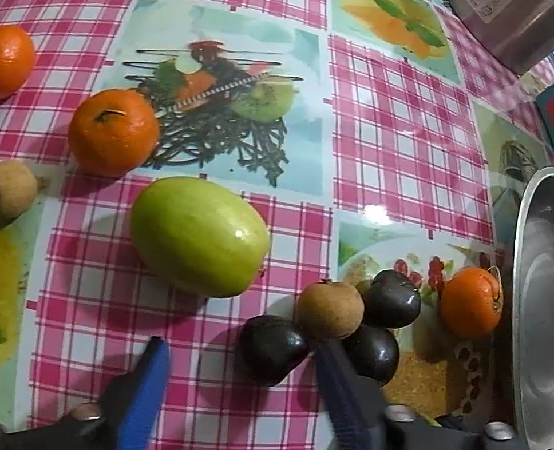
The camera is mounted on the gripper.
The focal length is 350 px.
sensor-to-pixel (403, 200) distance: 183 mm
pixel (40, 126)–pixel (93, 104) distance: 44 mm
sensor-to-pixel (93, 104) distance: 117 mm
